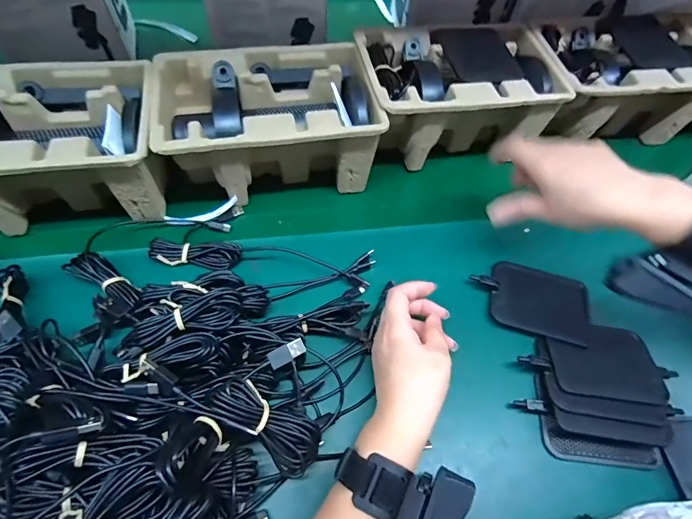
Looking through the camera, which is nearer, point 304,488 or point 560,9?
point 304,488

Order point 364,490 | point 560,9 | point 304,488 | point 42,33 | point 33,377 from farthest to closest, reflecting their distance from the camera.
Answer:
1. point 560,9
2. point 42,33
3. point 304,488
4. point 33,377
5. point 364,490

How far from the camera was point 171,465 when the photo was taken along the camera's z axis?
0.239 metres

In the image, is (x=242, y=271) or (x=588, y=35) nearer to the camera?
(x=242, y=271)

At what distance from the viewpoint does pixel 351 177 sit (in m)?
0.467

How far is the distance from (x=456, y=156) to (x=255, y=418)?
413 mm

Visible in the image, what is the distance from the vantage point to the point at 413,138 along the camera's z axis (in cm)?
47.3

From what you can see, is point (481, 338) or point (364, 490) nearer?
point (364, 490)

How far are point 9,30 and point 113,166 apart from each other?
0.301m

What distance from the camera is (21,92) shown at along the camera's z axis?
0.400 metres

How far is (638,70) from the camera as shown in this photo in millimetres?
477

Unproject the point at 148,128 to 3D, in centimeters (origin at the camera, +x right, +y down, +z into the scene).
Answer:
(-18.3, -12.2, 38.1)

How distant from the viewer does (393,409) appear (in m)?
0.298

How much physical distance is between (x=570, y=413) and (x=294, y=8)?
53.0 cm

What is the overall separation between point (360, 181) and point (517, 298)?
21.2 centimetres

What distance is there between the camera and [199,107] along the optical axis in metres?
0.467

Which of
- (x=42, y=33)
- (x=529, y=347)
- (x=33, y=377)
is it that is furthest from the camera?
(x=42, y=33)

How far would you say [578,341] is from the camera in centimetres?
40.0

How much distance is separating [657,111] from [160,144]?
627 mm

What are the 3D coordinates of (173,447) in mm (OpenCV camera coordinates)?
(-103, 113, 246)

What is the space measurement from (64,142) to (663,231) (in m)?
0.492

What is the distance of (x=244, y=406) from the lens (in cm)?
30.4

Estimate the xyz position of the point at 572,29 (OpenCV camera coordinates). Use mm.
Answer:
(289, -293, 524)
